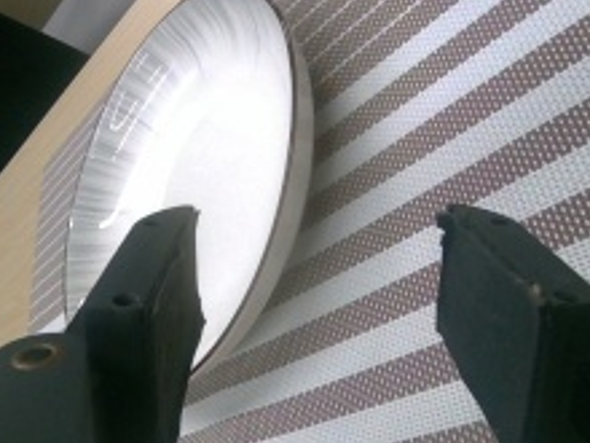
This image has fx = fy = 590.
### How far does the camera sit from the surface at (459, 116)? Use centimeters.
18.6 cm from the camera.

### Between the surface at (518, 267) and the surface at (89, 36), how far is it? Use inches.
They're about 66.2 in apart.

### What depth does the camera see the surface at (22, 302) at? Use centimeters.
The camera is 44.5 cm from the surface at (22, 302).

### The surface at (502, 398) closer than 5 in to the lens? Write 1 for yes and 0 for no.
1

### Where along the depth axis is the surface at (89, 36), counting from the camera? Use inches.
Approximately 61.4 in.

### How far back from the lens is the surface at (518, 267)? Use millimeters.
Roughly 71 mm from the viewpoint.

